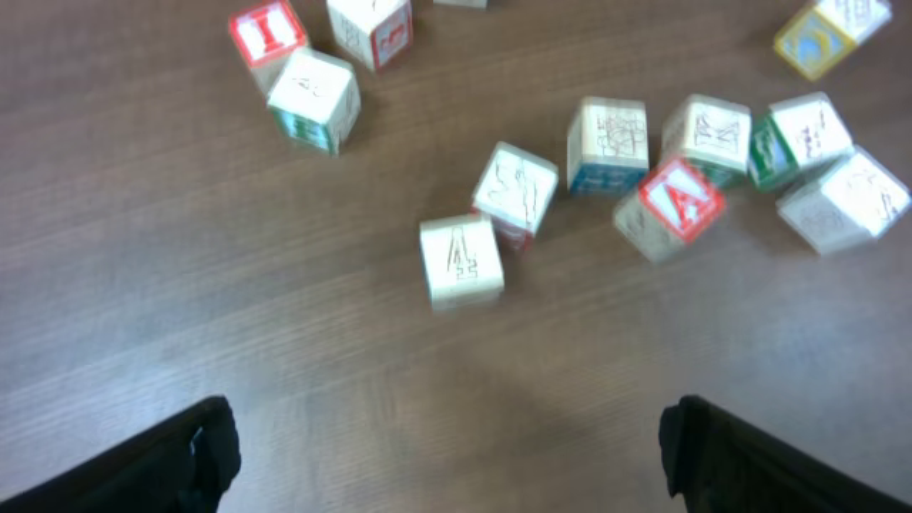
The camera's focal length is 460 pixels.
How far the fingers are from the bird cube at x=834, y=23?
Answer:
280 millimeters
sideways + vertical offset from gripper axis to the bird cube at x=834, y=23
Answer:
right 191 millimeters / up 77 millimeters
